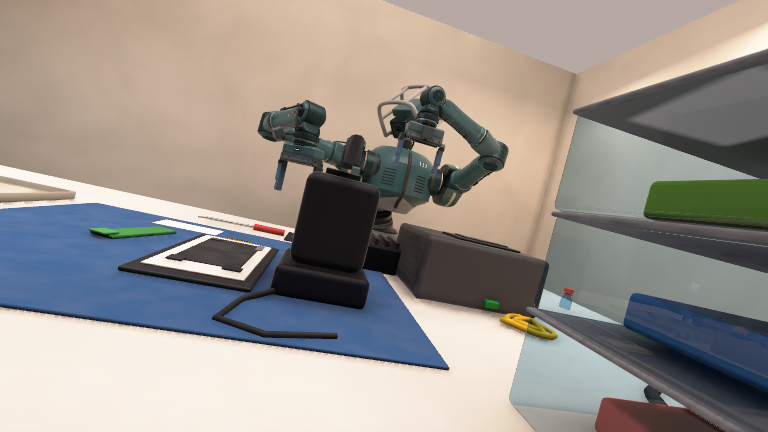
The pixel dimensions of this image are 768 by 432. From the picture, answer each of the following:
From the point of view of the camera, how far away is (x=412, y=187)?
4.107ft

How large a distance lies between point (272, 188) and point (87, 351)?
4.793 ft

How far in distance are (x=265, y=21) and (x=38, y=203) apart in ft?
4.35

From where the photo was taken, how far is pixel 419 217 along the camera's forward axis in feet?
5.87

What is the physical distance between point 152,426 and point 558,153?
2110mm

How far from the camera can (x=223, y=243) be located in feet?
1.90

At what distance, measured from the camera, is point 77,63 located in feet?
4.69

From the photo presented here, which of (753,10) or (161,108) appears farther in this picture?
(161,108)

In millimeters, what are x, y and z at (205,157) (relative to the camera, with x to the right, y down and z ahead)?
(-863, -283, 1560)

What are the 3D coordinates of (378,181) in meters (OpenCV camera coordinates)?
(-0.022, -0.135, 1.262)

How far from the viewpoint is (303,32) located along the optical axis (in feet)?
5.23

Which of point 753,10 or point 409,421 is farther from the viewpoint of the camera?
point 753,10

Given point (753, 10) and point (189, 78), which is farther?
point (189, 78)

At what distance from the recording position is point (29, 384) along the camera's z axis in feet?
0.62

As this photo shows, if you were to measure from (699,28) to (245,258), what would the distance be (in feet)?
5.99

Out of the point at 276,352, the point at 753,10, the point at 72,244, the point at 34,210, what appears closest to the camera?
the point at 276,352

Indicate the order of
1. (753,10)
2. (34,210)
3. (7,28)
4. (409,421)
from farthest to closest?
1. (7,28)
2. (753,10)
3. (34,210)
4. (409,421)

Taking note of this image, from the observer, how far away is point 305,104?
83.6 cm

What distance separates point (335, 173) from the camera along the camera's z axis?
540 mm

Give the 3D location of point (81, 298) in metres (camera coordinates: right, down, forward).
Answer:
(-0.275, 0.075, 0.294)

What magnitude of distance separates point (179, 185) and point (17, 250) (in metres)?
1.33

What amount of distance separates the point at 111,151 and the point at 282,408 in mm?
1782

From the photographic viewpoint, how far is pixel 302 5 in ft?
5.20
